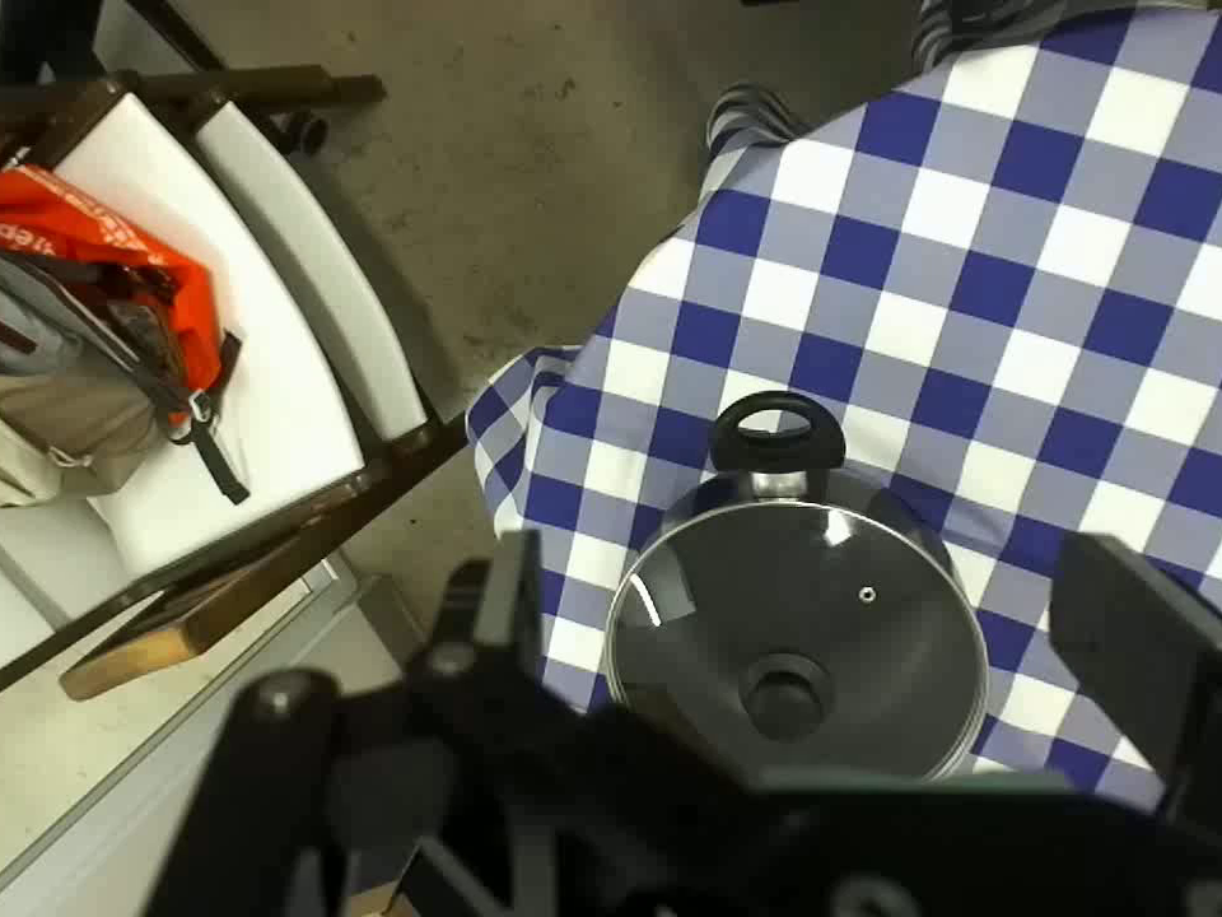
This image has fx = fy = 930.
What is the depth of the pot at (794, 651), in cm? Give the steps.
True size ≈ 23.5 cm
Edges: (663, 521), (983, 709)
Size in the image = √((983 - 663)² + (709 - 521)²) = 371 px
Depth = focal length × true size / size in the image = 930 × 23.5 / 371 = 58.9 cm
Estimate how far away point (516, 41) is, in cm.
136.8
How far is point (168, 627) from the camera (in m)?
0.847
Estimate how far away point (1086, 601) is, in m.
0.151
